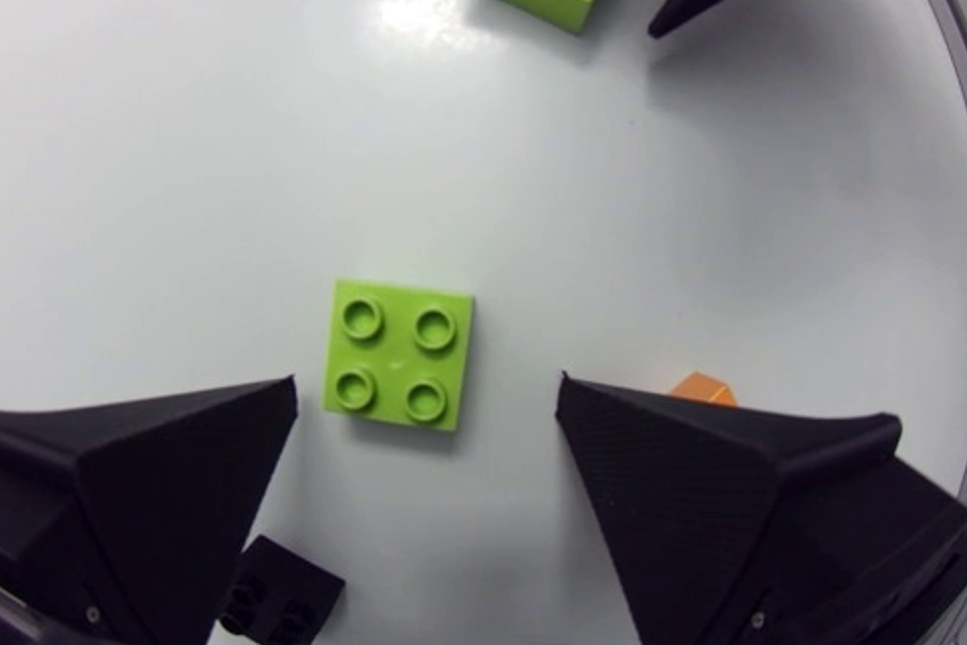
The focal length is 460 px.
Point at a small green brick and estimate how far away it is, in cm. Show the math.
Location: (397, 325)
Endpoints: (329, 346), (465, 364)
Apparent size = √((465 - 329)² + (364 - 346)²) = 137 px
Real size ≈ 3.1 cm
Distance from the camera = focal length · real size / apparent size = 460 · 3.1 / 137 = 10.4 cm
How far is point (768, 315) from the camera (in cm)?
10.8
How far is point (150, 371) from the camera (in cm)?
12.8
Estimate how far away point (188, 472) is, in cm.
6.4
